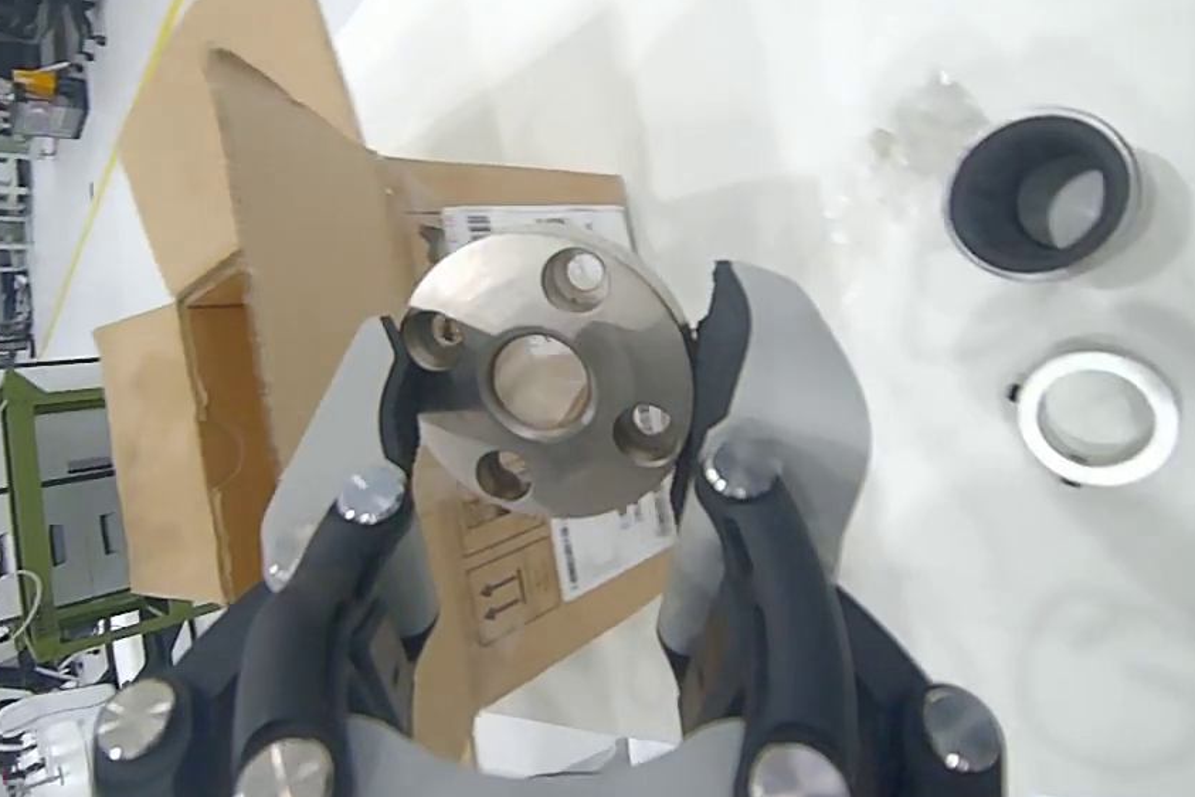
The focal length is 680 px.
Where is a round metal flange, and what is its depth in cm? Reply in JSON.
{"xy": [552, 341], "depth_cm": 11.8}
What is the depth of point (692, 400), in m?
0.106
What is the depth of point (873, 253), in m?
0.295
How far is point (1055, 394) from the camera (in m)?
0.248
